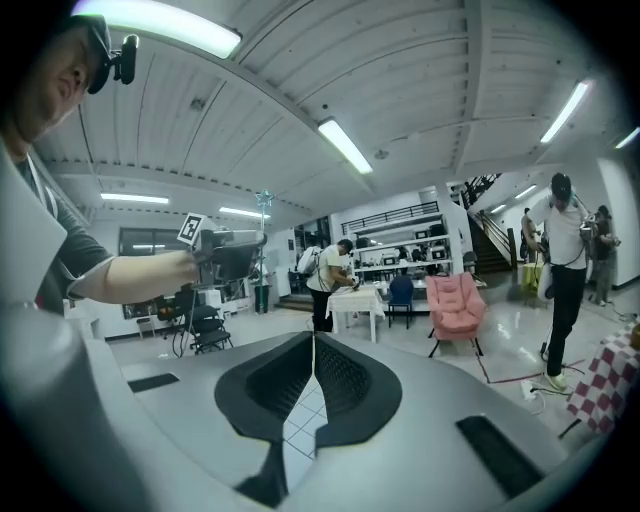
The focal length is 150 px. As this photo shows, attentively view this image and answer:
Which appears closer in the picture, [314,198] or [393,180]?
[393,180]

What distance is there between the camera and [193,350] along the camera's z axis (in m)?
1.895

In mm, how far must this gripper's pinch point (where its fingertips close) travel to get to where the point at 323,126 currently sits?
1742

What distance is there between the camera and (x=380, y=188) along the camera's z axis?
11.248ft

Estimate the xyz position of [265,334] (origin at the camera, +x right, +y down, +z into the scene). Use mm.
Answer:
(-1060, 1556, 2772)

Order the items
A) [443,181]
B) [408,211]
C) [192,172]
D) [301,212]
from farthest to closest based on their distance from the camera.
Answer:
1. [408,211]
2. [301,212]
3. [443,181]
4. [192,172]

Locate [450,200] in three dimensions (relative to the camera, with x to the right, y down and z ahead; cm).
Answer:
(276.3, -118.7, 247.4)

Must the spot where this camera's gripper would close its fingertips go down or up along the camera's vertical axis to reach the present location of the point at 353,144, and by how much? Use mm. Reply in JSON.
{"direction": "up", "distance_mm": 1374}

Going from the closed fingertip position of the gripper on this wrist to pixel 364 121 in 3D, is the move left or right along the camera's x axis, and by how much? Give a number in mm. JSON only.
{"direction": "right", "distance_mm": 595}

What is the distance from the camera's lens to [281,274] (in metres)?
5.328

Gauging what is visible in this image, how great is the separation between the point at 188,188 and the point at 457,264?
506.3cm

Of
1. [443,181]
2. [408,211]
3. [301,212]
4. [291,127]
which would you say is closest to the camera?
[291,127]

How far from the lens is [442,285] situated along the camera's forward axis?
66.50 inches

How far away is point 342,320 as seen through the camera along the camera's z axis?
295.6 centimetres

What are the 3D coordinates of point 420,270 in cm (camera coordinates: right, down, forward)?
(285.4, 37.3, 377.0)

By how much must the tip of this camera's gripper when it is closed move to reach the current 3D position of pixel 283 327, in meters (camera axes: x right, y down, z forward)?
(-0.749, 1.477, 2.979)

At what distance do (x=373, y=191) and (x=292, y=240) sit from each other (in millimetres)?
3806

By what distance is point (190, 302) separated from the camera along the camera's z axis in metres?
1.966

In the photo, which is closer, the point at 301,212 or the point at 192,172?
the point at 192,172

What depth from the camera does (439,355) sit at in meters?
1.287

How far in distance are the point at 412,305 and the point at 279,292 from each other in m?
4.092

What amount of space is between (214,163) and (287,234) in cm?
422.8

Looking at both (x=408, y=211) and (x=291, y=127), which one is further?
(x=408, y=211)

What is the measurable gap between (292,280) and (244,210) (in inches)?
133.10

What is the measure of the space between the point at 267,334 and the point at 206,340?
4.333 feet

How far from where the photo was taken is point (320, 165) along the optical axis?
2.409m

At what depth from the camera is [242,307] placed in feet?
14.480
